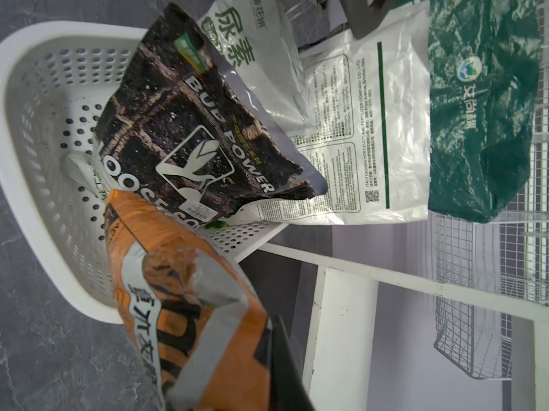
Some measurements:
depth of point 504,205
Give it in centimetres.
22.3 cm
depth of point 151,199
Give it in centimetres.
21.9 cm
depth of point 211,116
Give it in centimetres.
18.2 cm
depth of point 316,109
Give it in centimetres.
25.2 cm
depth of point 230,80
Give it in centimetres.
15.6 cm
